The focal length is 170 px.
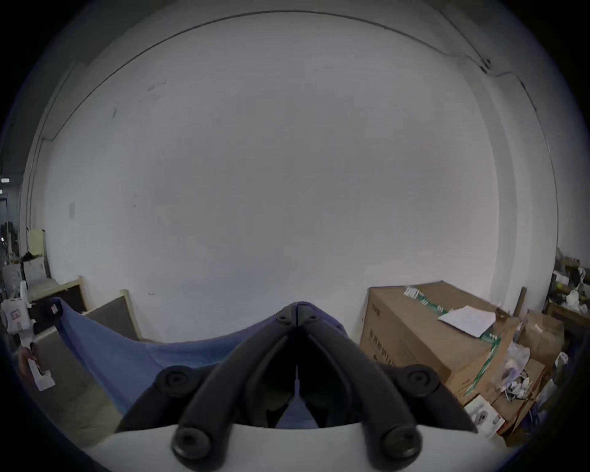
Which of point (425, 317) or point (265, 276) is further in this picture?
point (265, 276)

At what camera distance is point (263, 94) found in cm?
70.9

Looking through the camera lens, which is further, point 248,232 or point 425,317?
point 248,232

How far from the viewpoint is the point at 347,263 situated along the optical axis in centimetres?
79.6

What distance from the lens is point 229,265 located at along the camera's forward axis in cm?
78.7

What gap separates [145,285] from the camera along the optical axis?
0.790 m

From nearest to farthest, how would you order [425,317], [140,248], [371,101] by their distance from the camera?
[425,317]
[371,101]
[140,248]

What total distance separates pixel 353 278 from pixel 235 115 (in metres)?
1.019

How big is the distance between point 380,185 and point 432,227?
1.303 ft

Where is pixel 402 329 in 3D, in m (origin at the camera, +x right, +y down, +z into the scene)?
(0.377, 0.326, 0.480)

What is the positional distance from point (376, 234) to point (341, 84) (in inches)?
32.86

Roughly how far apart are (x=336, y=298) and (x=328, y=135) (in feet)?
2.590

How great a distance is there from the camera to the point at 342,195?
30.13 inches

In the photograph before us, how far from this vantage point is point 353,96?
0.705m

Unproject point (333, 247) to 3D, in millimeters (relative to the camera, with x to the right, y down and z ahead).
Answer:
(178, 52, 788)

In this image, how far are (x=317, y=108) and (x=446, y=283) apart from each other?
123.1 centimetres

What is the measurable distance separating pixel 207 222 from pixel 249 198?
239 mm

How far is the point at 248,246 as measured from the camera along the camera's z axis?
78.2cm

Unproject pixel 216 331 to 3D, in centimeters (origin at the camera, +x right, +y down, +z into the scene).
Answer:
(-43.4, 52.8, 81.5)

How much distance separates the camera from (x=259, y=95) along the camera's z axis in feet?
2.328

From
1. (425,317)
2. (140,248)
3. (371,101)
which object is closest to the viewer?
(425,317)

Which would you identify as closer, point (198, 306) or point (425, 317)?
point (425, 317)

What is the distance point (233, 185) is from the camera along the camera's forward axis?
756mm
